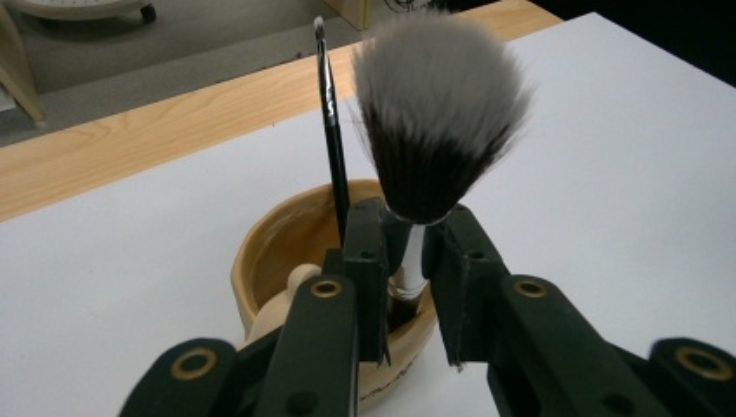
range delta the wooden cup near (280, 249) minus the fluffy makeup brush near (434, 113) - 8.0 centimetres
depth reading for the thin dark brush near (332, 131) - 13.9 centimetres
camera proximity the point at (98, 237) vs the point at (172, 32) - The point at (98, 237)
the point at (643, 228) distance from viewpoint - 24.6 centimetres
real distance the thin dark brush near (332, 131) to the fluffy makeup brush near (434, 113) - 7.9 centimetres
the point at (643, 228)–the wooden cup near (280, 249) distance - 23.7 centimetres
larger camera distance the point at (58, 82) or the point at (202, 209) - The point at (58, 82)
farther item, the point at (601, 245) vs the point at (660, 79) - The point at (660, 79)
